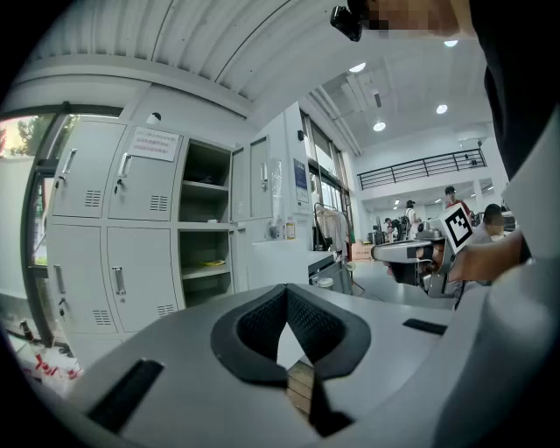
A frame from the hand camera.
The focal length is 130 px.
Query: Depth estimate for point (315, 270), please. [m]
Result: 1.21 metres
Query: Point (309, 244) nearer to the lens than point (310, 338)? Return a boolean.
Result: false
Query: Which lies at the greater depth: point (346, 159) or point (297, 176)?
Result: point (346, 159)
Query: how far between point (315, 270) and point (333, 166)
[m]
Result: 4.23 metres
Query: How far away does point (333, 166) sit from the point where this was shot, in m?
Result: 4.32 metres
